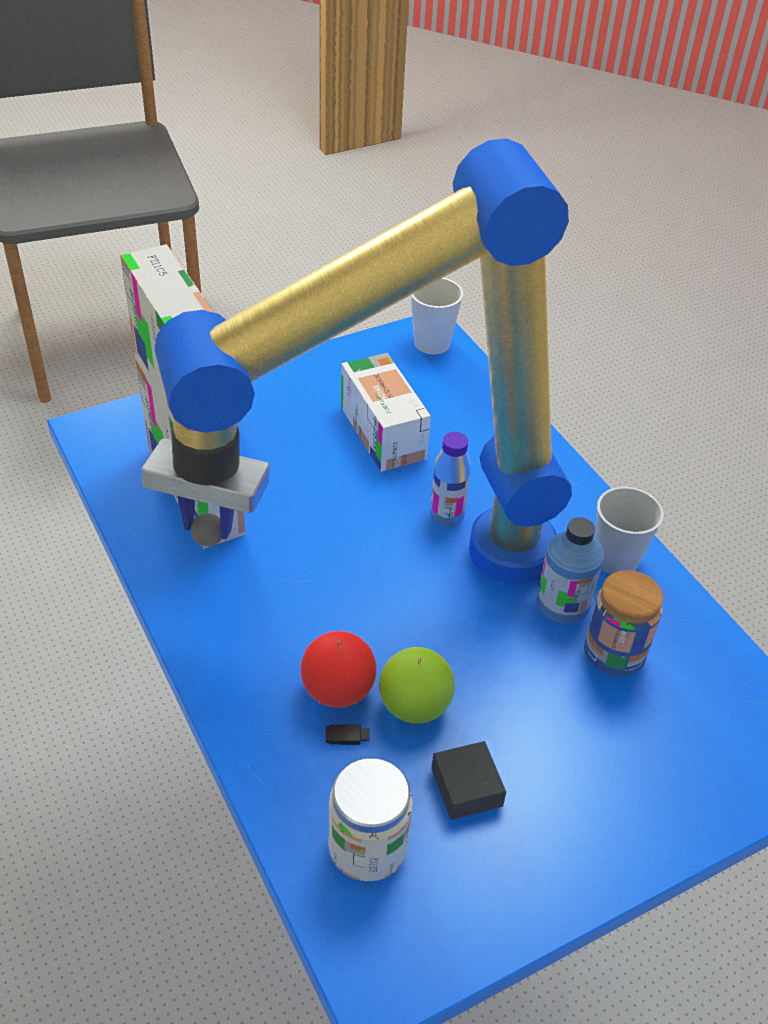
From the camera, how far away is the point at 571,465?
1.478 m

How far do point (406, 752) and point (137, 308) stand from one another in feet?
1.873

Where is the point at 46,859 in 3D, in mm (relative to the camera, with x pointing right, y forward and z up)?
(-557, 1854, -574)

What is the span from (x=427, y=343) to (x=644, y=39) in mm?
2819

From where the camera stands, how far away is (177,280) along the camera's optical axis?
122.2cm

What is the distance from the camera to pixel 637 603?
117.5 centimetres

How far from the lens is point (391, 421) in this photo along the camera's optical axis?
1.409m

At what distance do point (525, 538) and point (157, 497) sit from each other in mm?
462

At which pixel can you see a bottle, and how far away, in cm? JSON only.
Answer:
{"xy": [570, 572], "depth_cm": 123.0}

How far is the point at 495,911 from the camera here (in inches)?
41.18

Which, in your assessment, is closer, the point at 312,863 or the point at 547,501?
the point at 312,863

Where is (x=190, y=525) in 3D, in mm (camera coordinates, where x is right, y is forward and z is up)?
(-203, 1180, -14)

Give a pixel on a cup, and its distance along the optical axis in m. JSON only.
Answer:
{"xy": [628, 517], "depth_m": 1.351}

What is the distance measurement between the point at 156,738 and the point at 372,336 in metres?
0.857

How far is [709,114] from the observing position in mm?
3841

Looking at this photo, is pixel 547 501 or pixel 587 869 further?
pixel 547 501

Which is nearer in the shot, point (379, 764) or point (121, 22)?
point (379, 764)

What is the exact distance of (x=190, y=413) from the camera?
1.024 metres

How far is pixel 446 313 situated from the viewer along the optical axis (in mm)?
1573
